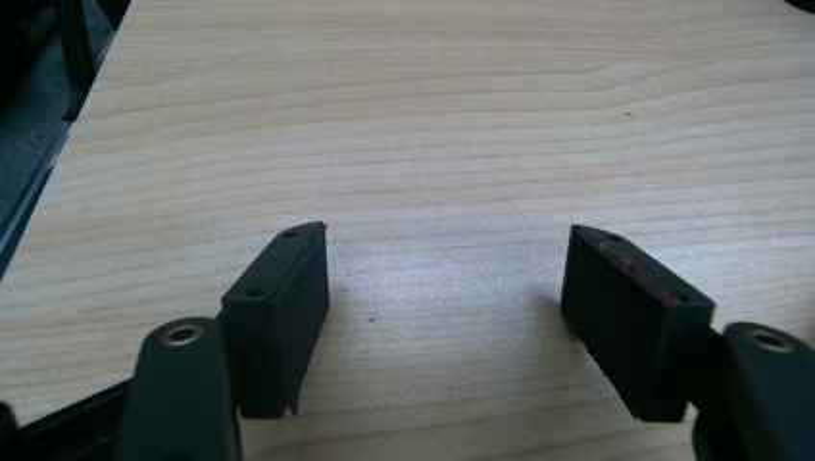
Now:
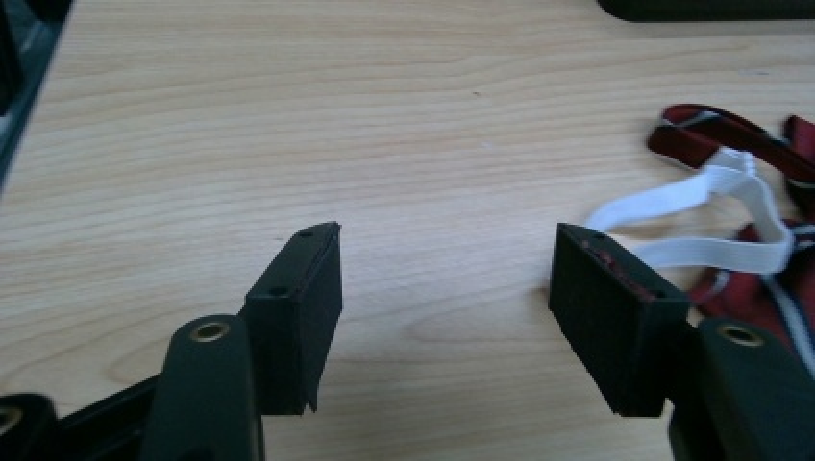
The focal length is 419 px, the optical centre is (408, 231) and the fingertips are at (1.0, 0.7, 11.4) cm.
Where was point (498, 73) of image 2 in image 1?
[655, 87]
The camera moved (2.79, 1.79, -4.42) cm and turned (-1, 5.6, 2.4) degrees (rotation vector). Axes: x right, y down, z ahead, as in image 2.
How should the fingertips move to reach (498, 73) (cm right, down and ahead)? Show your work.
In image 1: (655, 87)
Lens distortion: small
With the camera's turn undone = (655, 87) rotated by (1, -5.6, -2.4) degrees = (598, 77)
Shift in x = 598 − 498 = 100 px
Pixels from centre = 598 − 408 = 190 px
Depth = (focal length × move right − pixels from centre × move ahead) / shift = (419 × 2.79 − 190 × (-4.42)) / 100 = (1169.01 − (-839.8)) / 100 = 2008.81 / 100 = 20.1 cm
Right of the camera = (x − centre x) × depth / focal length = (498 − 408) × 20.1 / 419 = 4.3 cm
Down from the camera = (y − centre y) × depth / focal length = (73 − 231) × 20.1 / 419 = -7.6 cm
Offset = (right, down, depth) − fingertips = (4.3, -7.6, 20.1) − (1.0, 0.7, 11.4) = (3.3, -8.3, 8.7) cm
Between the fingers? no
